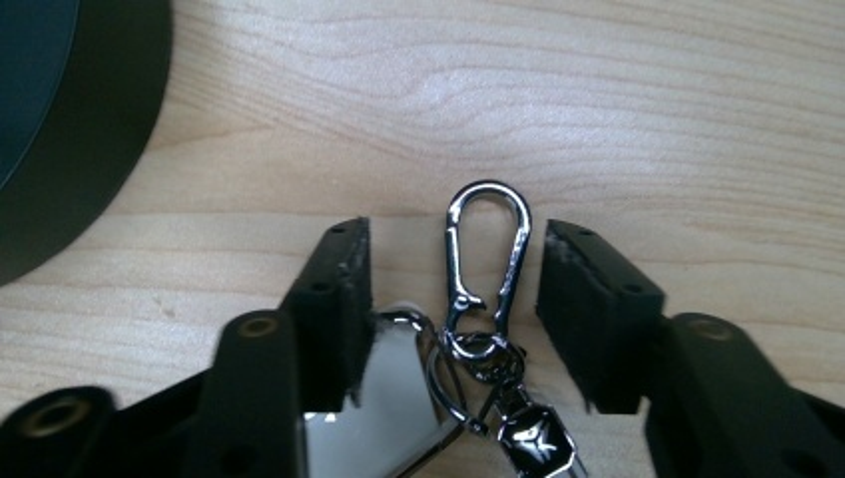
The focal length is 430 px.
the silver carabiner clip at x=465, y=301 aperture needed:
1.9 centimetres.
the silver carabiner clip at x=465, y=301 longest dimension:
4.5 centimetres.
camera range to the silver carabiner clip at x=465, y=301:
11.1 centimetres.
